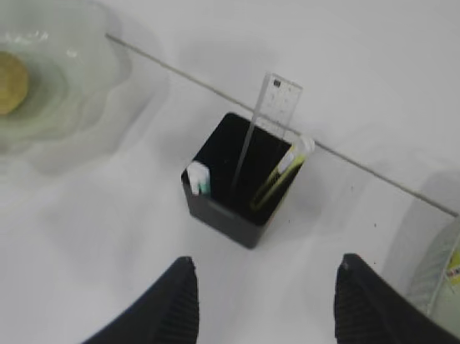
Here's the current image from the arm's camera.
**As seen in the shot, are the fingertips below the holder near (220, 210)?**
Yes

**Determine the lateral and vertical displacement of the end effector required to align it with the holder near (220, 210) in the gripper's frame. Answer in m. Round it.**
Left: 0.03 meters and down: 0.08 meters

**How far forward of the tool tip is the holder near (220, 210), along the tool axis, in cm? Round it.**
Roughly 19 centimeters

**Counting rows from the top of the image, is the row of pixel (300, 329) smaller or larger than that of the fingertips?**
Larger

